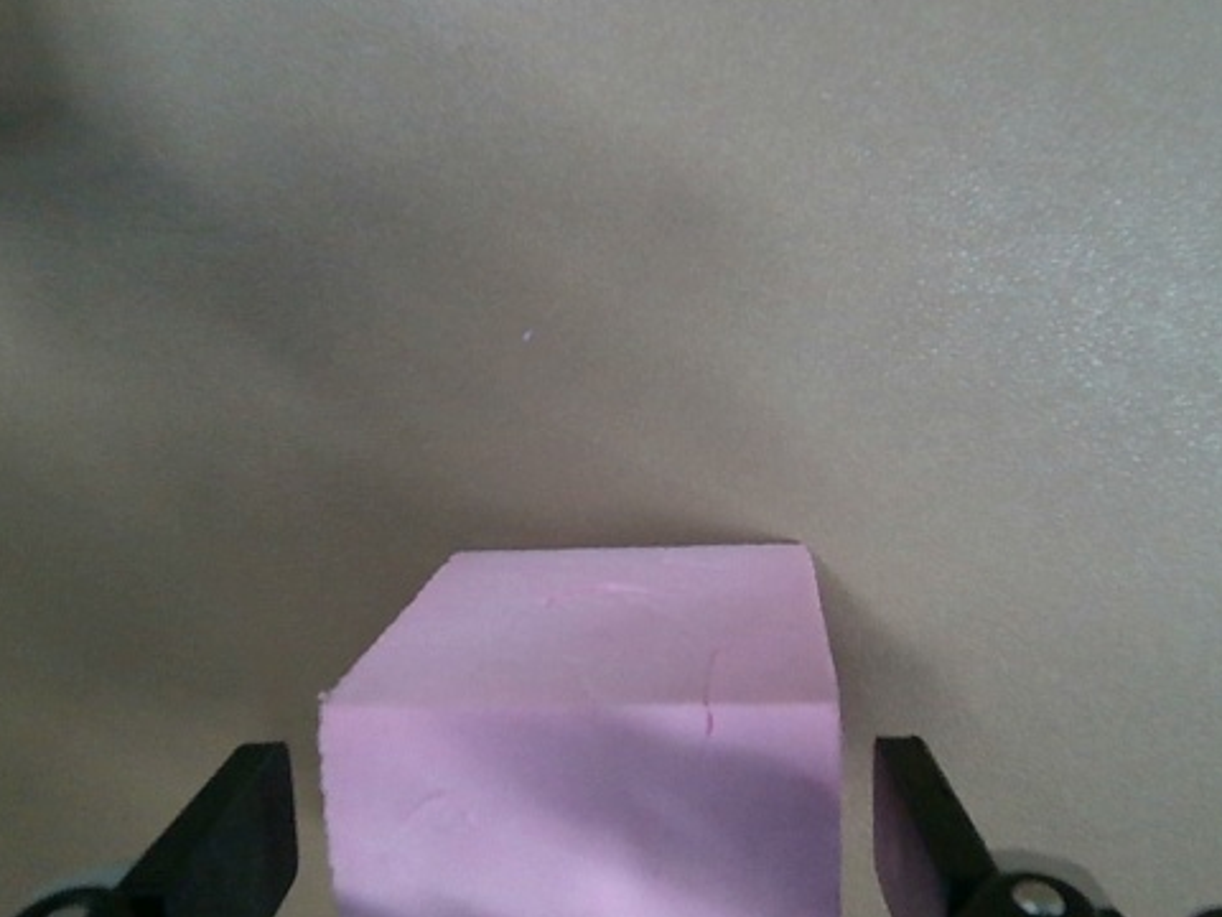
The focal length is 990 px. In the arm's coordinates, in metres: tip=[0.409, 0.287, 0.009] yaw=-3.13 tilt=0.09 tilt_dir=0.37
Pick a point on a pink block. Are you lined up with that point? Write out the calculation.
Pink block: at (581, 801)
Going straight down, the gripper lands at: (584, 752)
Error right in the picture ≈ 0.006 m
Error up in the picture ≈ 0.018 m, after correcting for the viewing angle (in raw pixels, the point is below the landing spot)
Picture right, in the arm's axes = (cos(yaw), sin(yaw)) = (cos(-3.13), sin(-3.13)) = (-1.000, -0.012)
Picture up, in the arm's axes = (-sin(yaw), cos(yaw)) = (0.012, -1.000)
Move = error right * picture right + error up * picture up = 0.006 * (-1.000, -0.012) + 0.018 * (0.012, -1.000) = (-0.006, -0.018) m
Target = tip + move = (0.409, 0.287) + (-0.006, -0.018) = (0.403, 0.269) m
Distance to move = sqrt((-0.006)^2 + (-0.018)^2) = 0.019 m
Lined up (within 0.02 m)? 0.019 < 0.02, so yes
